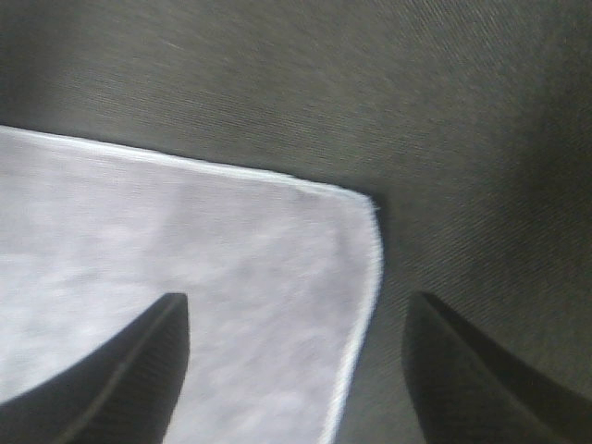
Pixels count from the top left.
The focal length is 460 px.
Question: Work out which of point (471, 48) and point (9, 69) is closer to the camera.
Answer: point (471, 48)

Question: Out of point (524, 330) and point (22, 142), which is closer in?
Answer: point (524, 330)

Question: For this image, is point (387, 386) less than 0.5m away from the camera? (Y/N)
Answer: Y

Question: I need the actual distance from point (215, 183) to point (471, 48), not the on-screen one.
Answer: 0.144m

